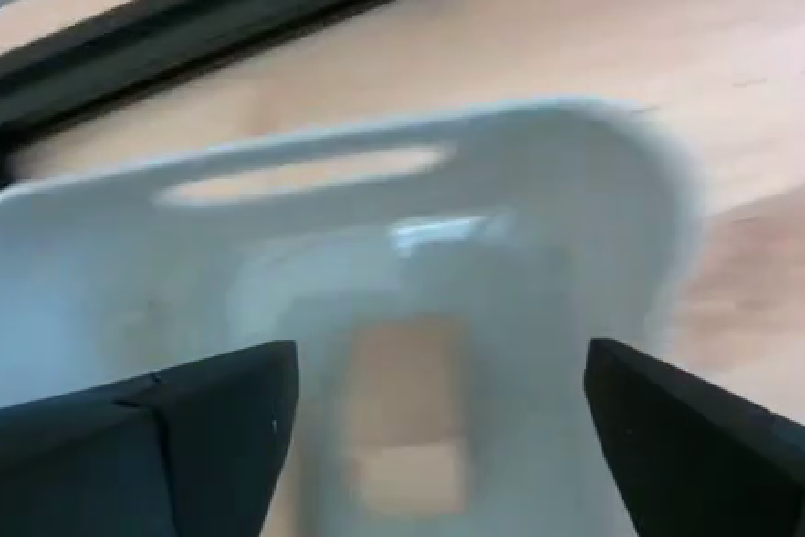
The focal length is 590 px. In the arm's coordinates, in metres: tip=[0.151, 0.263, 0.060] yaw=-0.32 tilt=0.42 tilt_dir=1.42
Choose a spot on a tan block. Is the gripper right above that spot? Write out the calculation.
Tan block: pixel (409, 413)
Spot straight below the gripper: (439, 343)
Gap right in the picture ~ -0.009 m
Gap up in the picture ~ -0.021 m
Picture right, in the arm's axes = (cos(yaw), sin(yaw)) = (cos(-0.32), sin(-0.32)) = (0.949, -0.315)
Picture up, in the arm's axes = (-sin(yaw), cos(yaw)) = (0.315, 0.949)
Move = gap right * picture right + gap up * picture up = -0.009 * (0.949, -0.315) + (-0.021) * (0.315, 0.949) = (-0.015, -0.017) m
New position = tip + move = (0.151, 0.263) + (-0.015, -0.017) = (0.136, 0.246) m
Distance to move = sqrt((-0.015)**2 + (-0.017)**2) = 0.023 m
Lined up (within 0.02 m)? 0.023 >= 0.02, so no
